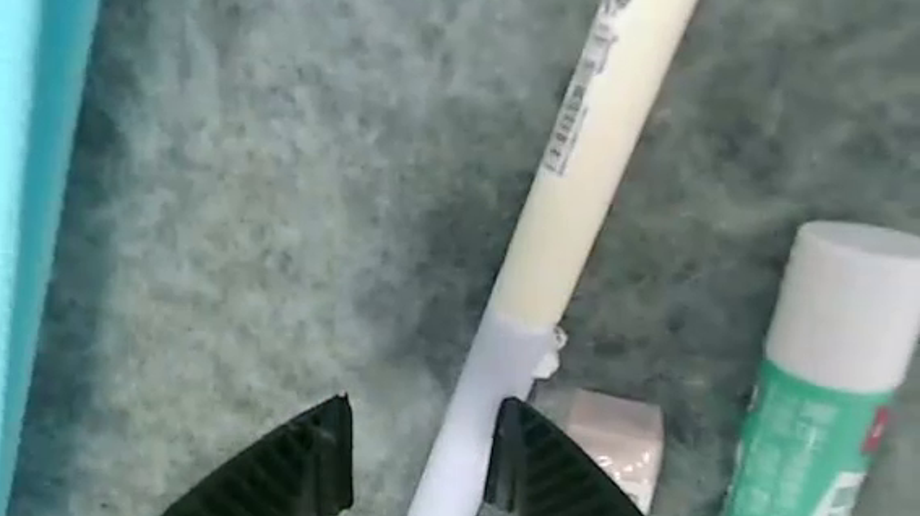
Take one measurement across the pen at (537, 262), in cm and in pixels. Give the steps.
Physical span ~ 1.2 cm
Endpoints: (506, 250), (577, 278)
Span in the image = sqrt((577 - 506)**2 + (278 - 250)**2) = 76 px
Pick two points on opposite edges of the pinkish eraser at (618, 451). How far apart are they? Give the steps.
Physical span ~ 1.4 cm
Endpoints: (575, 442), (660, 461)
Span in the image = sqrt((660 - 575)**2 + (461 - 442)**2) = 87 px
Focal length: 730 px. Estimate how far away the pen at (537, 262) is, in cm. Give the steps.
Depth = focal length * physical span / span in the image = 730 * 1.2 / 76 = 11.5 cm
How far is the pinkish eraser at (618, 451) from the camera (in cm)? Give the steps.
Depth = focal length * physical span / span in the image = 730 * 1.4 / 87 = 11.7 cm
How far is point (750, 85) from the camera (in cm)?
11.2
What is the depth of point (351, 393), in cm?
13.5
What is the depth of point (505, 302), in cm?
11.5
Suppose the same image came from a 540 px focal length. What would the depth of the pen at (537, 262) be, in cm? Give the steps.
Depth = focal length * physical span / span in the image = 540 * 1.2 / 76 = 8.5 cm
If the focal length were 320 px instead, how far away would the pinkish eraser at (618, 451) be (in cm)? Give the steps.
Depth = focal length * physical span / span in the image = 320 * 1.4 / 87 = 5.1 cm
